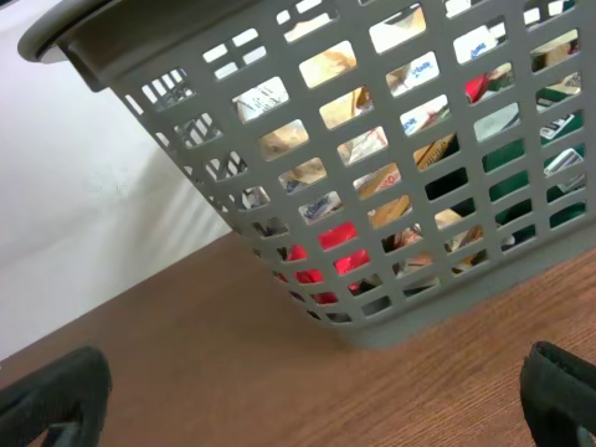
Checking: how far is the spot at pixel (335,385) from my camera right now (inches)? 12.0 inches from the camera.
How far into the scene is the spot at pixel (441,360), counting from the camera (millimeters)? The spot at pixel (441,360) sits about 278 millimeters away.
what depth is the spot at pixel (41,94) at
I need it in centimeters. Depth: 52.1 centimeters.
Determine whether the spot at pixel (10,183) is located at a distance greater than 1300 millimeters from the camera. no
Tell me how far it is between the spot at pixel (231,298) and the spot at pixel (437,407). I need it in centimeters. They're about 28.5 centimeters apart.
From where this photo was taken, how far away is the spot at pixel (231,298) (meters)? 0.481 meters, roughly.
